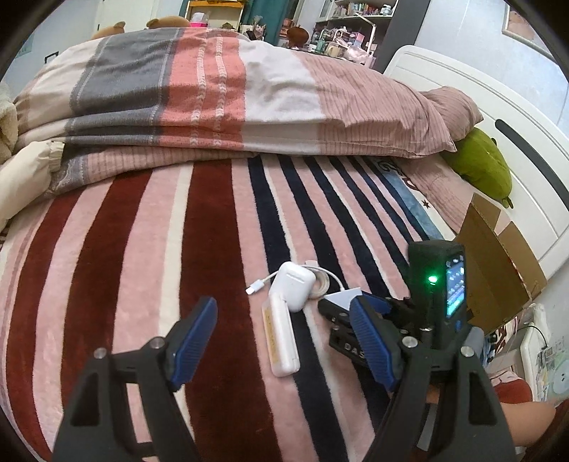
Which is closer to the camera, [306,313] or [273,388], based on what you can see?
[273,388]

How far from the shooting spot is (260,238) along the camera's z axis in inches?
11.58

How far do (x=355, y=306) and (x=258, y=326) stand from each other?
0.132 metres

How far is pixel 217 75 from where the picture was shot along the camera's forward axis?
319 millimetres

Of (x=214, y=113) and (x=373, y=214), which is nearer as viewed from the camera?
(x=214, y=113)

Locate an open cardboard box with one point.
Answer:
[498,270]

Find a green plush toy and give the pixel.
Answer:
(479, 167)

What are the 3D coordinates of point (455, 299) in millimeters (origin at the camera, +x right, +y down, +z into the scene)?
(132, 46, 124)

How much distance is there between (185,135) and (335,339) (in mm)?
381

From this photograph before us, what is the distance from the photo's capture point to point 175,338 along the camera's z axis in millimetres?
76

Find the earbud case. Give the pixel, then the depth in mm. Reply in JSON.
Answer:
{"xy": [294, 284], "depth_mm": 231}

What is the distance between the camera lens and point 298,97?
1.245 ft

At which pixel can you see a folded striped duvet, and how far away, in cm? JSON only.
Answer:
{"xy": [213, 88], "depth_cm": 31.8}

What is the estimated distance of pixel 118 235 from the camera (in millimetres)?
230

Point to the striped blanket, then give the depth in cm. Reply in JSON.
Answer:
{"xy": [142, 248], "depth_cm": 23.0}

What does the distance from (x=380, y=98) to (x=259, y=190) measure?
1.351 feet

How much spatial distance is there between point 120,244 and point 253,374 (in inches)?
8.78

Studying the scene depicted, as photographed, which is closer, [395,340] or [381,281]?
[395,340]

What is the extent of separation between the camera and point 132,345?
0.521 feet

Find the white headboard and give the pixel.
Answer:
(515, 117)

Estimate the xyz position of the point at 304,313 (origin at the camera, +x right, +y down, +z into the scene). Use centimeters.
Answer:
(2.4, 8.5, 23.9)

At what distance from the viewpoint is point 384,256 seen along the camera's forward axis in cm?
33.4

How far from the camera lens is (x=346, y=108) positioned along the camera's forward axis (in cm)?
41.5
